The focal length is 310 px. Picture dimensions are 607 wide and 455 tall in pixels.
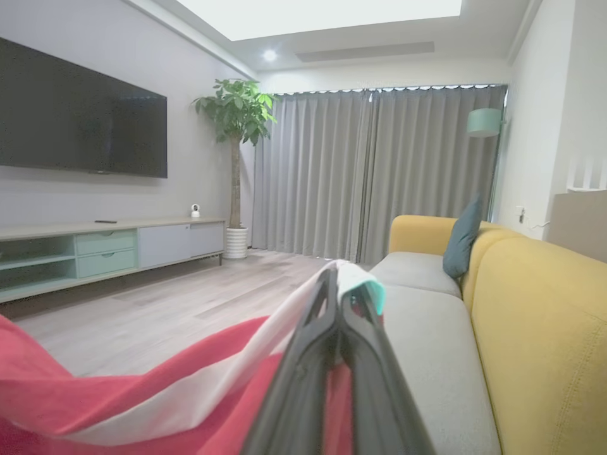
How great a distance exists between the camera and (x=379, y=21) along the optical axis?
2813 millimetres

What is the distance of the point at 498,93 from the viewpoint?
323.8 centimetres

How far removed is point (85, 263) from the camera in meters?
2.17

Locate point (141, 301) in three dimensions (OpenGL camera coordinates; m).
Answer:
(-1.135, -0.523, -2.278)

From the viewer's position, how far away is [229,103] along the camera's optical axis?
11.351 ft

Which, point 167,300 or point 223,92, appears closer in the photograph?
point 167,300

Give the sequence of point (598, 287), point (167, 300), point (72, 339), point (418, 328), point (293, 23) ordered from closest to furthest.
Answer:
point (598, 287) → point (418, 328) → point (72, 339) → point (167, 300) → point (293, 23)

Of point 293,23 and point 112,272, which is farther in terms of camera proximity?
point 293,23

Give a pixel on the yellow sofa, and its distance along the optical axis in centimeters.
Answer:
(570, 340), 43.3 centimeters

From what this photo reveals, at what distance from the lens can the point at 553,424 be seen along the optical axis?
16.45 inches

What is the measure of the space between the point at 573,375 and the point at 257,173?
14.082ft

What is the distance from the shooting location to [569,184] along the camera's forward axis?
4.510ft

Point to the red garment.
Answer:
(0, 373)

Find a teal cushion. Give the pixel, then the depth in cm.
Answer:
(463, 236), 168.0 cm

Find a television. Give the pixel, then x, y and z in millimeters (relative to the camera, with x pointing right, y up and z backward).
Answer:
[76,117], at (-1565, 761, -2354)

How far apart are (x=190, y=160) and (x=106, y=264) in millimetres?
1472

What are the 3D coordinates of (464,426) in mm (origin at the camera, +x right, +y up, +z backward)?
(336, -418, -586)

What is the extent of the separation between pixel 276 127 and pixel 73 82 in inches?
92.57

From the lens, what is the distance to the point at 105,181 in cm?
263.3

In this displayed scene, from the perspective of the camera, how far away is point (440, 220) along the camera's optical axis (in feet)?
9.06

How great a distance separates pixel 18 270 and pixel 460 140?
3.97 meters
